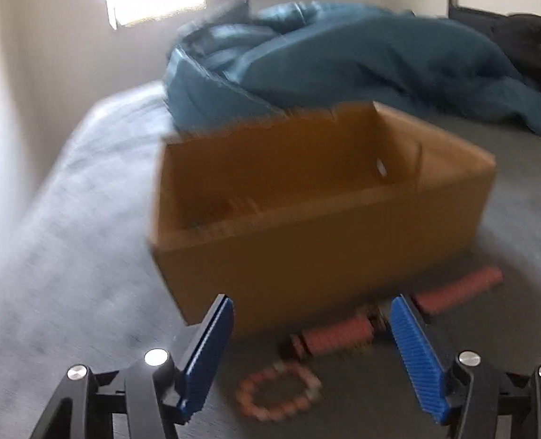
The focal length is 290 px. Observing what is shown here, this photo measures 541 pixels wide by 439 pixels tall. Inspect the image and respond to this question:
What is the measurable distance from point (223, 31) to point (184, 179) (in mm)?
609

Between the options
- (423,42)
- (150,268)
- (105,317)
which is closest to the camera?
(105,317)

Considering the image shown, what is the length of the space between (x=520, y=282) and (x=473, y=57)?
71.9 centimetres

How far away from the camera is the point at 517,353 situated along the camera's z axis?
15.5cm

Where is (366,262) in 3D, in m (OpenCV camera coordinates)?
(0.074, 0.033, 0.214)

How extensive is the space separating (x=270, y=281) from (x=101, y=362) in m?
0.169

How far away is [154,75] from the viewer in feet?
5.351

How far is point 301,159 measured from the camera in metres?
0.395

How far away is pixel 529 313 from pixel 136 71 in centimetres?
207.3

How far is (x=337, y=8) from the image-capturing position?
2.150 feet

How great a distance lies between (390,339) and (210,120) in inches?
21.96

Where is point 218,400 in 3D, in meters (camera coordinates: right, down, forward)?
(-0.040, 0.124, 0.174)

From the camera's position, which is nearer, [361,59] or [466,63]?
[361,59]

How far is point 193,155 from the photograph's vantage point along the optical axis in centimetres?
34.7

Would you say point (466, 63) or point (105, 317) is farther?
point (466, 63)

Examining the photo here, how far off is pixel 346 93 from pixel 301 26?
350mm

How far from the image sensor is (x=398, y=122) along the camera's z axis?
13.75 inches

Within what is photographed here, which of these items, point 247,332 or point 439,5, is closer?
point 247,332

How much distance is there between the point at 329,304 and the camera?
0.231 metres

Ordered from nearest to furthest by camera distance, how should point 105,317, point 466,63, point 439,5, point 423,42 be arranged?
point 105,317 → point 423,42 → point 466,63 → point 439,5

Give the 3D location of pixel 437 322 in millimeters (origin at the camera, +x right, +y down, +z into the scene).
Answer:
(137, 86, 203)

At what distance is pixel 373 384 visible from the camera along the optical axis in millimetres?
171

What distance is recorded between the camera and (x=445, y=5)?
4.033 feet
